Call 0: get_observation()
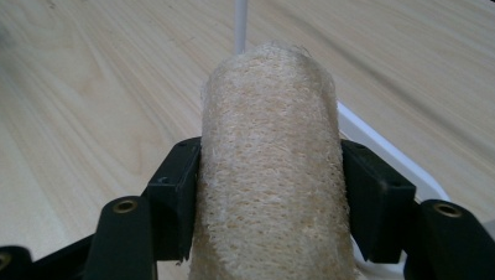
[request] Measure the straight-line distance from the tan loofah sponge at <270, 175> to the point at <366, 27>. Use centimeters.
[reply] about 23.9 cm
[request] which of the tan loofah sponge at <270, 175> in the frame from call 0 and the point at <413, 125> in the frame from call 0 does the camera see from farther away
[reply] the point at <413, 125> in the frame from call 0
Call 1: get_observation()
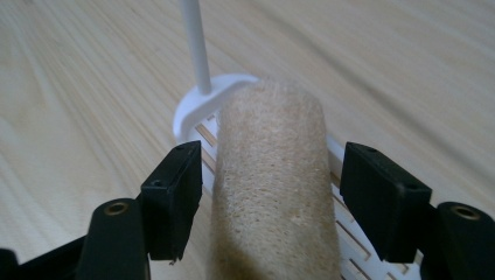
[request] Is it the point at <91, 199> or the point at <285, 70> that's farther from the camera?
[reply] the point at <285, 70>
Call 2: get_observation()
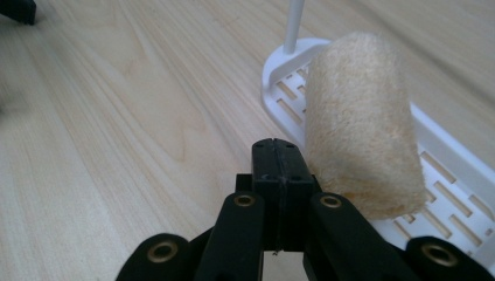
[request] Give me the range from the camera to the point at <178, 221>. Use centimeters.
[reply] about 13.6 cm
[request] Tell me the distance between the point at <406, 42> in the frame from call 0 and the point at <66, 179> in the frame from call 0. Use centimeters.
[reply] about 28.3 cm
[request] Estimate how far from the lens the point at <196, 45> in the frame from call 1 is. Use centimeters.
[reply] about 11.2 cm
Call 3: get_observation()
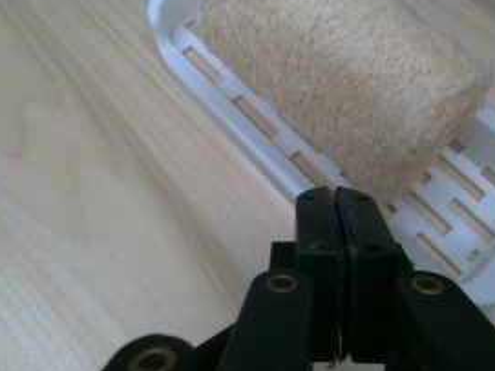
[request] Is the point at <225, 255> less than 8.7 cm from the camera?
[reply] no
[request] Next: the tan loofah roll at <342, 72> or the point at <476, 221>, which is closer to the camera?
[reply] the tan loofah roll at <342, 72>
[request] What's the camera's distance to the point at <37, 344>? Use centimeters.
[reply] about 12.1 cm
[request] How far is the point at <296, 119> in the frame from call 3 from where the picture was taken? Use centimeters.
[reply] about 11.6 cm
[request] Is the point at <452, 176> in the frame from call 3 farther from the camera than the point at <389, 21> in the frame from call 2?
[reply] no
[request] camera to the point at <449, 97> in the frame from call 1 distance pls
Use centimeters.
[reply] about 17.0 cm
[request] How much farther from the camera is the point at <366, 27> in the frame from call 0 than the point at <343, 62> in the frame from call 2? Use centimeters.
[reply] 12.5 cm
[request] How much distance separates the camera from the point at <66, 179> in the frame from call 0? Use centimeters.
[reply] about 15.9 cm
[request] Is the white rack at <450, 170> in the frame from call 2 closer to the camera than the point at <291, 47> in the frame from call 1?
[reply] yes
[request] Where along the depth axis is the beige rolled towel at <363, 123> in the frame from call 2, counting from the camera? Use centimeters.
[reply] about 10.7 cm
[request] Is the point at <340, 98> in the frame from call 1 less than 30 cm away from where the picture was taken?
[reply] yes
